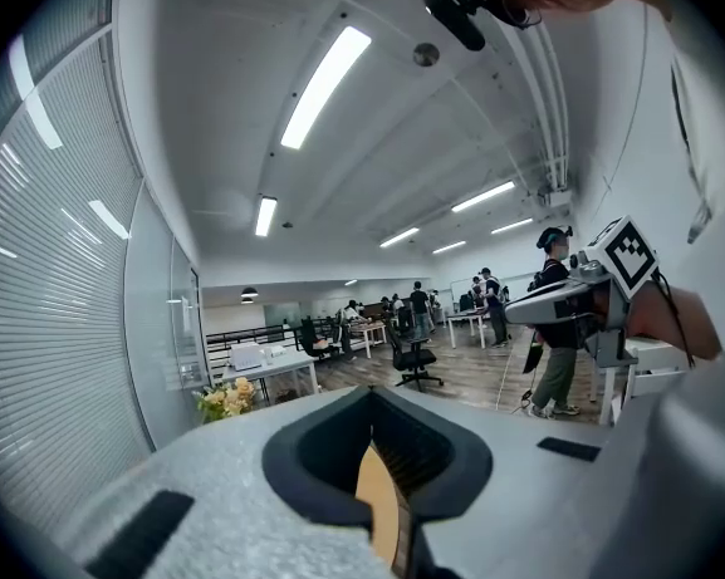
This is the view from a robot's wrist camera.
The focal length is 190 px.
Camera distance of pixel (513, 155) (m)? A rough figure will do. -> 2.6 metres
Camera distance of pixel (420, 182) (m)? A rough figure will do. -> 3.7 metres
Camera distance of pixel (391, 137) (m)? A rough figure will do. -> 2.5 metres
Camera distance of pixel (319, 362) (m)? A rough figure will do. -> 4.7 metres
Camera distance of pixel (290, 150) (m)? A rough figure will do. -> 2.5 metres
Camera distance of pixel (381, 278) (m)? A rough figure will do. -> 6.3 metres
